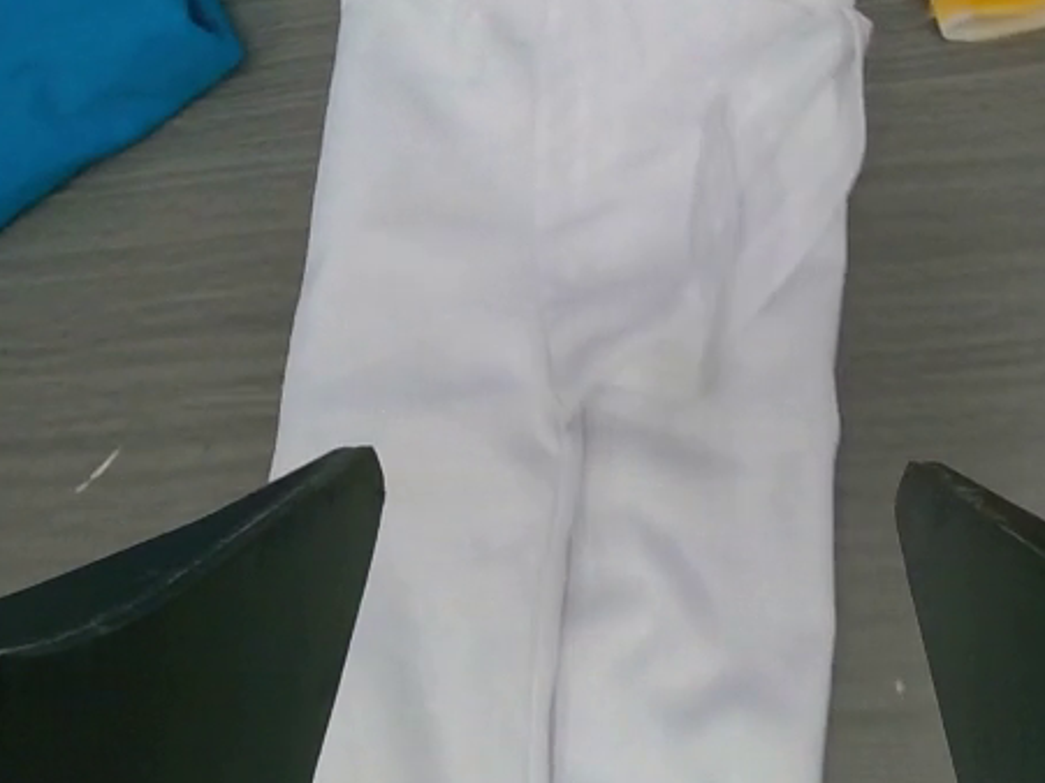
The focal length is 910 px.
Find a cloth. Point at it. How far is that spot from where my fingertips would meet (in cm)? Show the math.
Where the fingertips would meet: pixel (632, 483), depth: about 14.9 cm
Cloth: pixel (592, 144), depth: about 33.0 cm
Forward = object depth - fingertip depth = 33.0 - 14.9 = 18.1 cm
Right of the fingertips: about -1.8 cm
Down from the fingertips: about -10.1 cm
Total distance = sqrt(forward^2 + right^2 + down^2) = sqrt(18.1^2 + (-1.8)^2 + (-10.1)^2) = 20.8 cm
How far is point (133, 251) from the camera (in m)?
0.363
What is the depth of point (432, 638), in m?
0.319
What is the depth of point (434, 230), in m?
0.331
